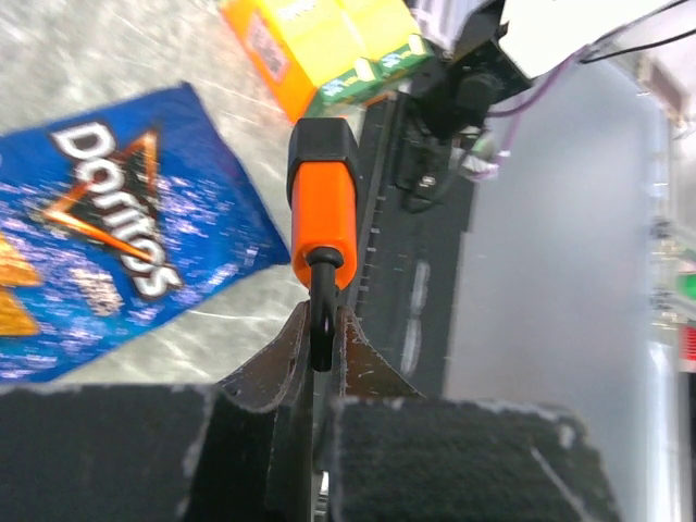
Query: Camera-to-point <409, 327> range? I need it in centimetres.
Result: 43.9 centimeters or so.
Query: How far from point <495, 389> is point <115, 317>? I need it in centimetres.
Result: I get 39.1 centimeters.
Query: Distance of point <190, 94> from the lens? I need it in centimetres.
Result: The camera is 35.7 centimeters from point <190, 94>.
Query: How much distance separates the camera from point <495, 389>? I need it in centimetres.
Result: 47.8 centimeters.
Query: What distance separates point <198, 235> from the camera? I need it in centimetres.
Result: Estimated at 32.8 centimeters.
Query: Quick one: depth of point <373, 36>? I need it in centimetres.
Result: The camera is 39.6 centimeters from point <373, 36>.
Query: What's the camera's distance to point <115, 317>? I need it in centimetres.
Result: Somewhere near 29.8 centimeters.
